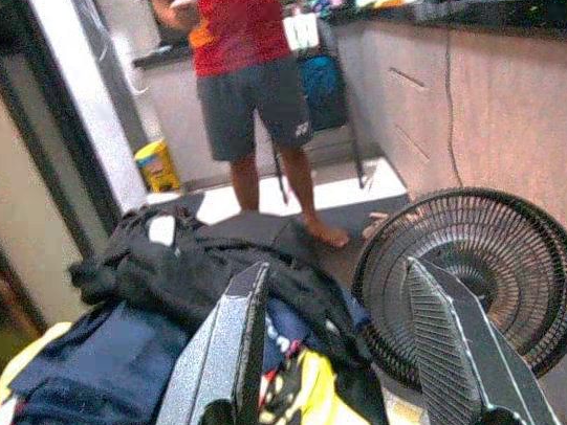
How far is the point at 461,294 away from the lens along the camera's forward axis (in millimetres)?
85

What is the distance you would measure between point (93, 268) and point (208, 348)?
36.8cm

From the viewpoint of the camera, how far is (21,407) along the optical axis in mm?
295

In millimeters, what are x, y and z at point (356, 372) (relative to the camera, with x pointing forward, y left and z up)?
(437, -76, -165)

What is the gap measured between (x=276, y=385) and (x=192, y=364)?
296 mm

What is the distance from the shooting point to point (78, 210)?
1.017 m

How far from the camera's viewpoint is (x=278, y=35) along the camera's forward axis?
4.308 feet

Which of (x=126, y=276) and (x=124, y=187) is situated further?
(x=124, y=187)

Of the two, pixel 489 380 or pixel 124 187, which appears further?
pixel 124 187

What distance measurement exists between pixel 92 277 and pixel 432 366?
376 millimetres

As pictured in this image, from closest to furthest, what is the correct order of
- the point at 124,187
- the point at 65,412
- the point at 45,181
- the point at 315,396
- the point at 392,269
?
1. the point at 65,412
2. the point at 315,396
3. the point at 392,269
4. the point at 45,181
5. the point at 124,187

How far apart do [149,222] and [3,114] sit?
623 millimetres

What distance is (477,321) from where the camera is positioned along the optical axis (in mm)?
78

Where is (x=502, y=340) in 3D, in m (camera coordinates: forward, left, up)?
(0.075, -0.038, -0.023)

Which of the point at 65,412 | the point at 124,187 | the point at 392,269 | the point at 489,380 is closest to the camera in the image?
the point at 489,380

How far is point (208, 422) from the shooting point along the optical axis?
67 mm

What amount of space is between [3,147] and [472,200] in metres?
0.929

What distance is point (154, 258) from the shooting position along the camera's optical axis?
1.261 ft

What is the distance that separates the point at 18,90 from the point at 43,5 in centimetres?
22.7

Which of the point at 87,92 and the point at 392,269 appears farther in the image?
the point at 87,92

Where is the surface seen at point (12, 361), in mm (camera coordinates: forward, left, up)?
(441, 281, -155)

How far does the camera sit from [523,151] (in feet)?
2.640

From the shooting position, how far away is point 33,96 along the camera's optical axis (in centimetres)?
94.6
